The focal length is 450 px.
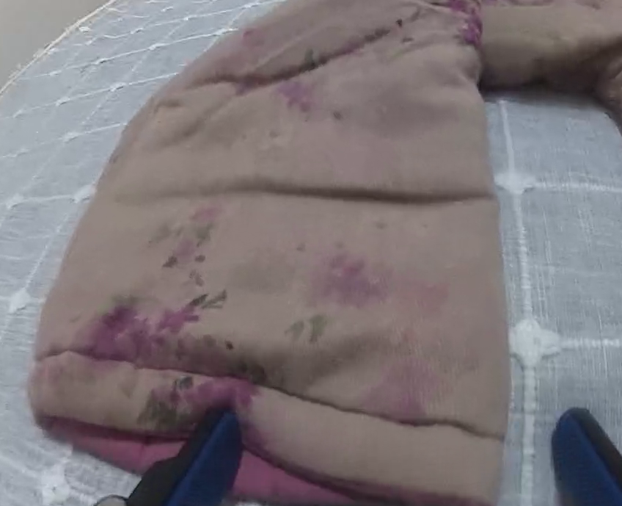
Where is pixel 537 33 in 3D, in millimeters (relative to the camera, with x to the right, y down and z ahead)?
(106, -113, 185)

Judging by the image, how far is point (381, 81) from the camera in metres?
0.16

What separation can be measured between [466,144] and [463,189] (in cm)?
1.8

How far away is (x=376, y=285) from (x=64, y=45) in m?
0.59

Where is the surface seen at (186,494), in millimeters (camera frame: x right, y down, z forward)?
(-27, 47, 78)

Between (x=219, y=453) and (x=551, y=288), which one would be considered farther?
(x=551, y=288)

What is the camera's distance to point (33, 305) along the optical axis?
0.576ft

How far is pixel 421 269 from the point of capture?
11.9 cm

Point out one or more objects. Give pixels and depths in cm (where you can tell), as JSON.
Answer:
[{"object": "cuff", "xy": [282, 481], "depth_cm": 10.2}, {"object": "pale blue grid-patterned cover", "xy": [10, 274]}]

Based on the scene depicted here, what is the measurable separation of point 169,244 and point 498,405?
115 mm

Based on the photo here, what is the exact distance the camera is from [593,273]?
0.401 feet

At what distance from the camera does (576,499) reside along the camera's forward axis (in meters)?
0.08

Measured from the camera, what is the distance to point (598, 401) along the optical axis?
96 mm

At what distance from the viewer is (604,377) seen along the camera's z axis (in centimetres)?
9.9

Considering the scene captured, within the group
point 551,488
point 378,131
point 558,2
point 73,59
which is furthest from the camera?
point 73,59

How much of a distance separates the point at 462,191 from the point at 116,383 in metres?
0.12

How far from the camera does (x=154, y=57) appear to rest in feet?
1.18

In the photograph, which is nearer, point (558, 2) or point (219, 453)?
point (219, 453)
